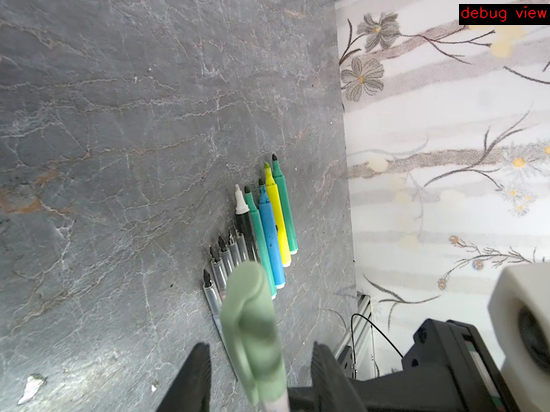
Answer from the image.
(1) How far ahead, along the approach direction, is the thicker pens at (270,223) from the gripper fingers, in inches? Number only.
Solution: 8.5
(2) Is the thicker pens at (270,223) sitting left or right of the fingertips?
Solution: right
